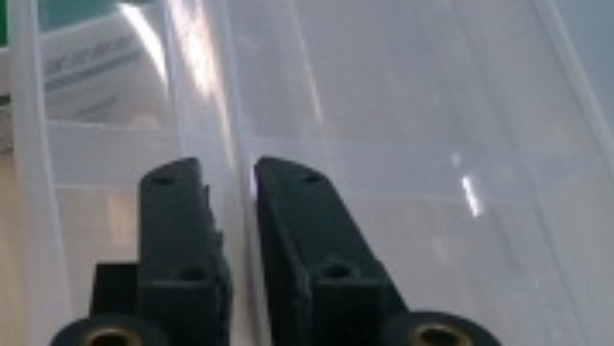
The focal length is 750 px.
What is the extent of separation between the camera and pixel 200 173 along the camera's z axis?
0.386 feet

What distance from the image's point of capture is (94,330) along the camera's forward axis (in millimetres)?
71

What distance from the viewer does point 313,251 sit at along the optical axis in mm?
86

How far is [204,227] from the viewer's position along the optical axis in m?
0.090

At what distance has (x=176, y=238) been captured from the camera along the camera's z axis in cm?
8.8

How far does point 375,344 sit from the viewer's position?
0.244 feet

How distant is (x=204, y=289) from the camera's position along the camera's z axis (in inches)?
3.10
